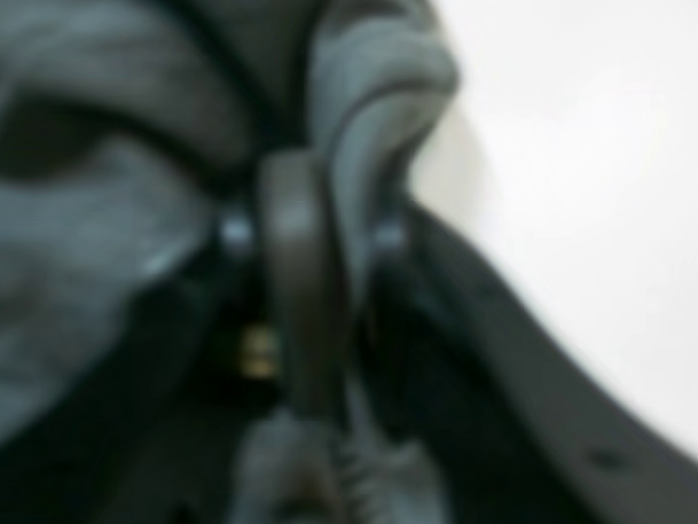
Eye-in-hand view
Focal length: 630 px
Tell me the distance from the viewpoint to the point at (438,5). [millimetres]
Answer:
124 mm
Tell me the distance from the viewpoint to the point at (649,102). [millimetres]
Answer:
129 mm
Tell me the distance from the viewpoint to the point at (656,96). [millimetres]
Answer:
129 mm
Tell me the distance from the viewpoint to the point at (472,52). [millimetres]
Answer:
126 mm
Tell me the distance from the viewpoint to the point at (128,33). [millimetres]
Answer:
121 mm
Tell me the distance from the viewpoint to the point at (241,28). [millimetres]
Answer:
117 mm
